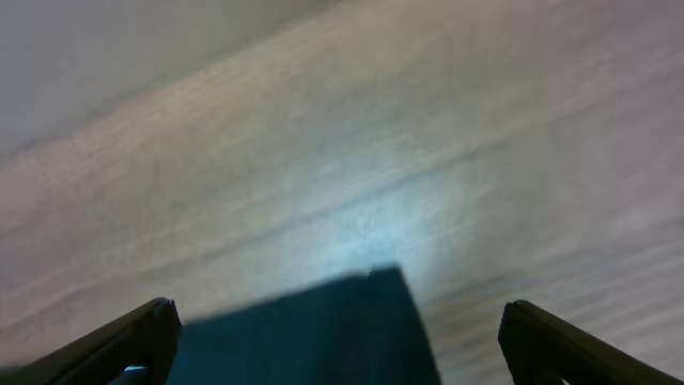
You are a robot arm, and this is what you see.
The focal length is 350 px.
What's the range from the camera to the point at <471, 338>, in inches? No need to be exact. Close to 9 inches.
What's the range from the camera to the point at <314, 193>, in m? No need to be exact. 0.26 metres from the camera.
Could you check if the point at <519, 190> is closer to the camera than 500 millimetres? Yes.
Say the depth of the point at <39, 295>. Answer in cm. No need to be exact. The depth is 29 centimetres.
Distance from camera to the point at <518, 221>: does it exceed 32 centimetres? No.
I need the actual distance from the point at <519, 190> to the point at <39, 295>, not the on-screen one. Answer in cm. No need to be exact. The distance is about 39 centimetres.
